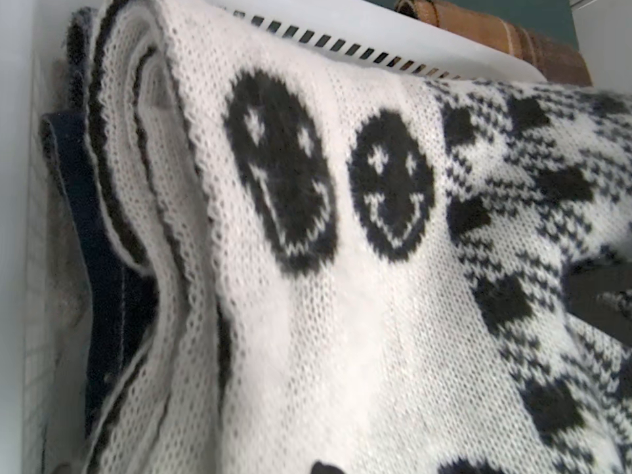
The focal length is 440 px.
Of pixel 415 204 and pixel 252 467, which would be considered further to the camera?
pixel 415 204

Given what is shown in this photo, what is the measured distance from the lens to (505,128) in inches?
9.62

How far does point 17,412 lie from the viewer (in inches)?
4.42

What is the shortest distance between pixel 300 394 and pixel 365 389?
0.136 feet

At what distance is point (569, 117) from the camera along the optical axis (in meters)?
0.26

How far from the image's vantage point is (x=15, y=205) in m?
0.12

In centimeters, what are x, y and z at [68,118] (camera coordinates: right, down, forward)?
(-9.5, -4.3, 15.2)

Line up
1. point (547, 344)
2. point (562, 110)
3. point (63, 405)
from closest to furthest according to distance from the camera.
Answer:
1. point (63, 405)
2. point (547, 344)
3. point (562, 110)

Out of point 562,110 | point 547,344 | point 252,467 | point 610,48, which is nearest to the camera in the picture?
point 252,467

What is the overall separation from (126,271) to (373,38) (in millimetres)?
180

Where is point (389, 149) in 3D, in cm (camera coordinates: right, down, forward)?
(2.8, -3.5, 20.7)

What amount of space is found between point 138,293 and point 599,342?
0.22 metres

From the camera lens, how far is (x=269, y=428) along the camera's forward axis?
126mm

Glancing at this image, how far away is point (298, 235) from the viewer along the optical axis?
0.497 feet

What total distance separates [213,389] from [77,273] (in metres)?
0.09

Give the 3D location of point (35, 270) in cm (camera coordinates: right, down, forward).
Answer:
(-10.0, 1.1, 13.8)

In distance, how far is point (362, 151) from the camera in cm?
19.4

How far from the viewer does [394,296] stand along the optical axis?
0.20 m

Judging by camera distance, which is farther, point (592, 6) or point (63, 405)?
point (592, 6)

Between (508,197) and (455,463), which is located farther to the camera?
(508,197)

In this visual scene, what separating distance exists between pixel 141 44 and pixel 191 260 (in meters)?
0.07

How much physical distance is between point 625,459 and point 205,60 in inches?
10.76

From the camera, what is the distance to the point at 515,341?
0.23 meters
